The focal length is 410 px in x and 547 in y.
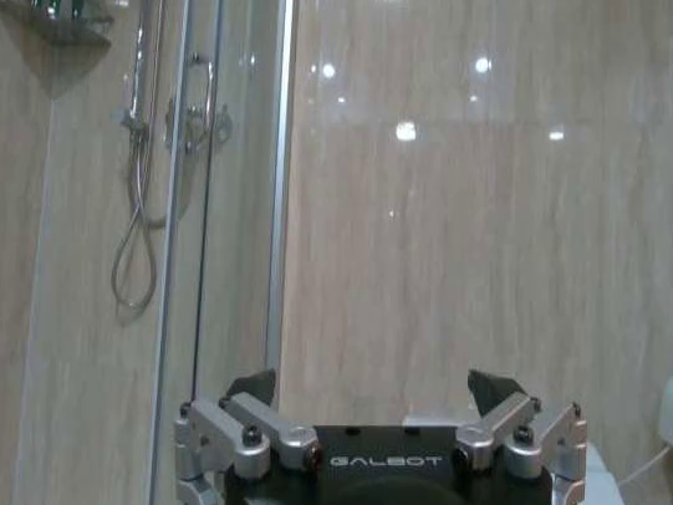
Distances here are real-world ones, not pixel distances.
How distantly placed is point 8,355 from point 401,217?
4.195 ft

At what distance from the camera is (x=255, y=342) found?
1.219 meters

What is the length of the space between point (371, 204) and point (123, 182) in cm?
82.6

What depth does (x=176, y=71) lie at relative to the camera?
1327 millimetres

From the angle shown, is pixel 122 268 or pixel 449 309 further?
pixel 122 268

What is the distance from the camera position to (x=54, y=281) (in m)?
1.380

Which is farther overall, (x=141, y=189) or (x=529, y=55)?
(x=141, y=189)

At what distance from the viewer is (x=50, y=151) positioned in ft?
4.678

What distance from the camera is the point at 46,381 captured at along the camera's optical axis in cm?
135.5

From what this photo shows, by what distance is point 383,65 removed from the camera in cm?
122.1

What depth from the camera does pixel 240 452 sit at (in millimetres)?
138

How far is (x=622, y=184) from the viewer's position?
1.061 m

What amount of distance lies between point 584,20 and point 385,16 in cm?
57.0

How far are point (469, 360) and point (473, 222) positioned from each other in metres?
0.291

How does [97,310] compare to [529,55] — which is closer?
[529,55]

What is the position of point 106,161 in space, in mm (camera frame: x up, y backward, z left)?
(231, -1382, 768)

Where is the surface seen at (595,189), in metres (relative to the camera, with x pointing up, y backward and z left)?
(0.130, -1.075, -0.712)

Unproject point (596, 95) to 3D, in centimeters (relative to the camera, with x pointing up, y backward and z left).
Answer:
(33.0, -109.3, -72.9)

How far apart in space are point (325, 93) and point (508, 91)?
0.541 metres

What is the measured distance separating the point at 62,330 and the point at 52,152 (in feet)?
1.512

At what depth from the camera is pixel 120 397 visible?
1.299 meters
